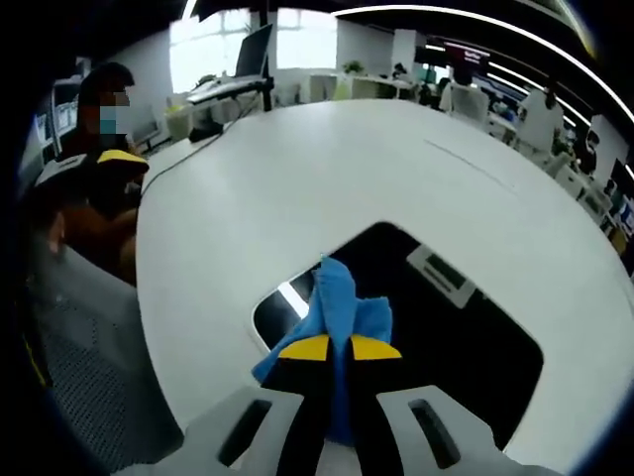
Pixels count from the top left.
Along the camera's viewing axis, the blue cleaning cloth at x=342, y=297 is 12.0 cm out.
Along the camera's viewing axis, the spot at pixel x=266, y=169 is 28.5 cm out.
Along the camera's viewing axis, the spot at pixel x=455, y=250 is 18.9 cm out.
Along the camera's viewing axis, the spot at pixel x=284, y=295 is 14.9 cm out.
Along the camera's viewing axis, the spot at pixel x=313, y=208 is 22.3 cm out.
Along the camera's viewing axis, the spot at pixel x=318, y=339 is 9.9 cm out.
